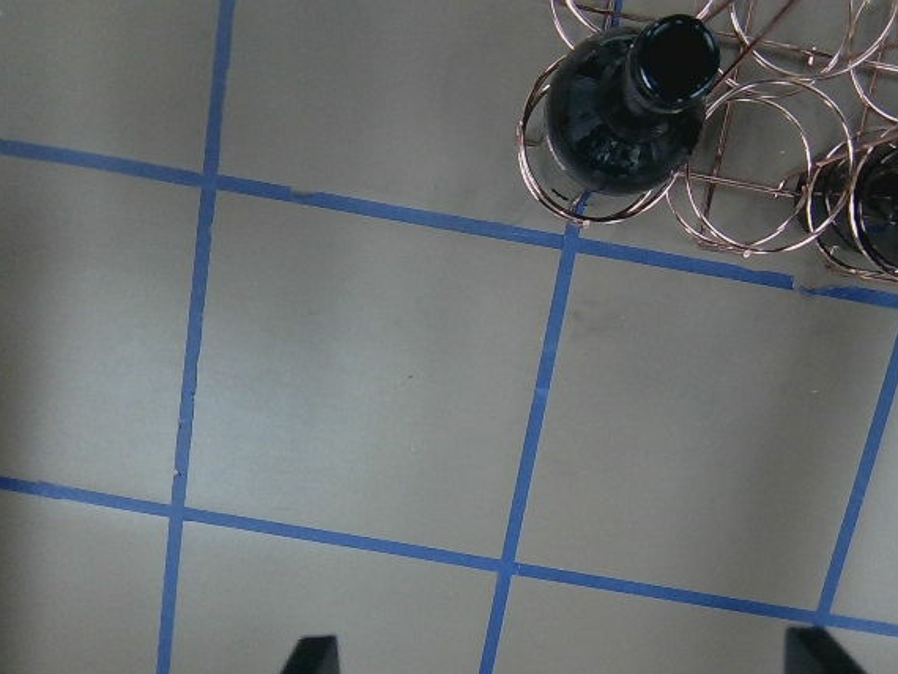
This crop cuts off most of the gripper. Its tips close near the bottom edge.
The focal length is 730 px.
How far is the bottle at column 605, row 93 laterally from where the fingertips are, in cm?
2.9 centimetres right
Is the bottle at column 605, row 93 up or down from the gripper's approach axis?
up
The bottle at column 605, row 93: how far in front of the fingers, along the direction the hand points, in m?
0.149 metres
